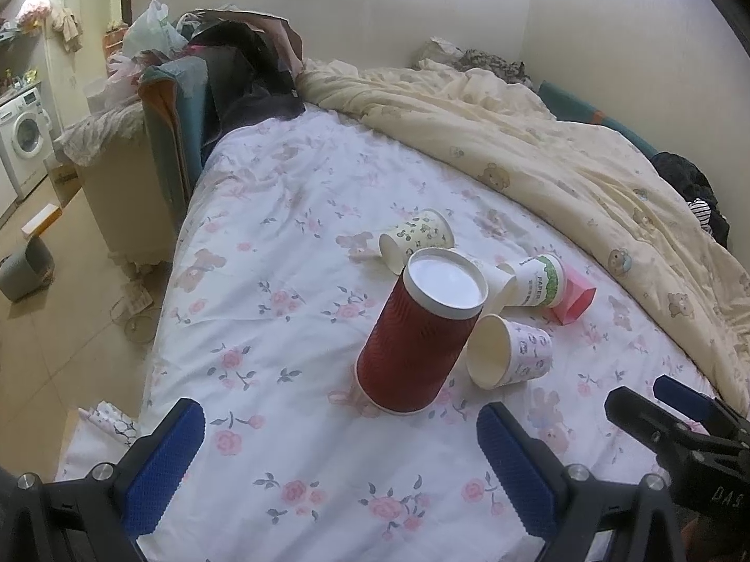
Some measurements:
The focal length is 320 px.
the red ribbed paper cup @ (423, 328) grasp width (m): 0.064
depth at the flower-print bed sheet @ (310, 500) (m): 0.205
distant one of the red ribbed paper cup @ (423, 328), the white paper cup @ (540, 276): white paper cup
spatial distance the cartoon-print cup @ (504, 351) to the flower-print bed sheet @ (310, 500) (m): 0.202
